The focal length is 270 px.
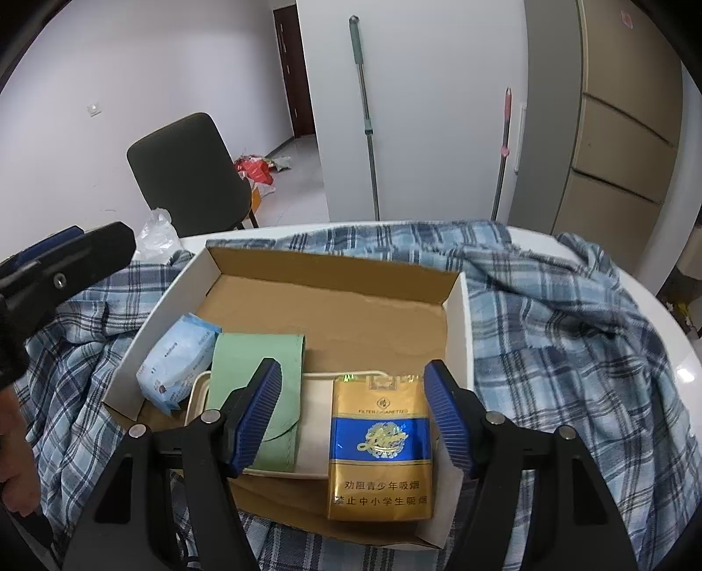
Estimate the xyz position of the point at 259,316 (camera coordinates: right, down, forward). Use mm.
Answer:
(-79, 20, 226)

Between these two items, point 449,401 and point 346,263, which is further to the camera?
point 346,263

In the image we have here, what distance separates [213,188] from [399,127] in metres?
0.81

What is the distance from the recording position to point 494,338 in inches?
7.49

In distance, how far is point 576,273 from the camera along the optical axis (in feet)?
0.57

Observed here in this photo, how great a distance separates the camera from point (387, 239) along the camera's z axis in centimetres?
29.5

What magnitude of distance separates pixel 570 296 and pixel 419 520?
19.5 cm

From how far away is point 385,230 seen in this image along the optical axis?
1.003 feet

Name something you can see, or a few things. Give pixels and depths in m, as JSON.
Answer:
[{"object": "open cardboard box", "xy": [456, 303], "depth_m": 0.186}, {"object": "blue plaid cloth", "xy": [562, 334], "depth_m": 0.183}, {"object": "cream tray", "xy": [314, 413], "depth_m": 0.165}, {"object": "green felt pouch", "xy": [246, 365], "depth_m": 0.172}, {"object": "dark chair", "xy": [189, 176], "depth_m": 0.771}, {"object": "blue tissue pack", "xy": [176, 356], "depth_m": 0.170}]

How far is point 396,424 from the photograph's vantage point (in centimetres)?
13.2

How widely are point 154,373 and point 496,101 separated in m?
1.31

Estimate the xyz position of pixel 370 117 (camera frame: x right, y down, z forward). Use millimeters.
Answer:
(88, -755, 985)

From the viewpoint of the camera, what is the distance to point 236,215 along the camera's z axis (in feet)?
3.39

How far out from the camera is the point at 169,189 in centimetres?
76.1

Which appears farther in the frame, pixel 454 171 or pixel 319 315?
pixel 454 171

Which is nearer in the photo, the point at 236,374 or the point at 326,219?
the point at 236,374

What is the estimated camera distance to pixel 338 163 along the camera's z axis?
3.881 feet

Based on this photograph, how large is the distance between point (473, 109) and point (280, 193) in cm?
175.3
